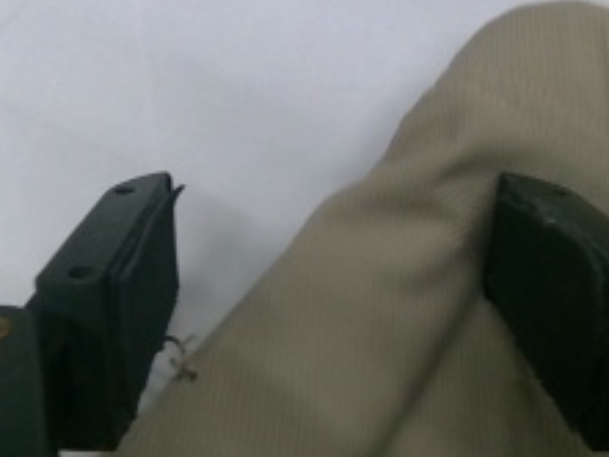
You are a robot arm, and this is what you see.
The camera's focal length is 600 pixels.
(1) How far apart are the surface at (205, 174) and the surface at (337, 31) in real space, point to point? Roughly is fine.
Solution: Somewhere around 2 inches.
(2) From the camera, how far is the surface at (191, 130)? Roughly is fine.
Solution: About 5 inches from the camera.
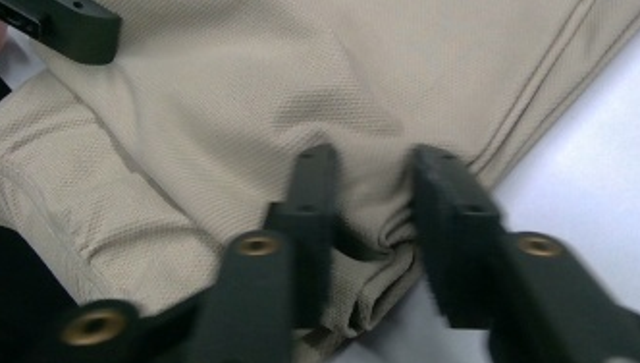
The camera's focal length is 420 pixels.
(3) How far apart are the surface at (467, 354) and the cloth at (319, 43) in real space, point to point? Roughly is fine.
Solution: Somewhere around 3 inches.
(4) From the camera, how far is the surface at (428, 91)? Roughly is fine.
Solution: About 5 inches from the camera.
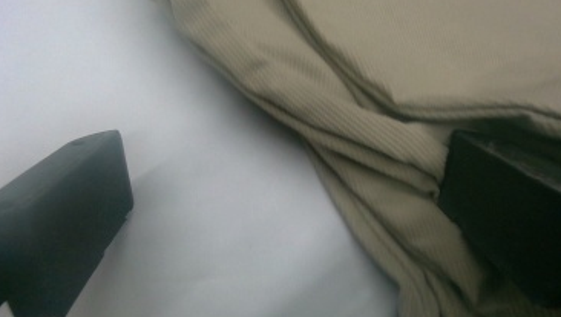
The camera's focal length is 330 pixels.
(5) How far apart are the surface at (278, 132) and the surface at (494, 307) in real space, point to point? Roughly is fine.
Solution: Somewhere around 3 inches.
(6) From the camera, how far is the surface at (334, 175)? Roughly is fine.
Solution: About 4 inches from the camera.
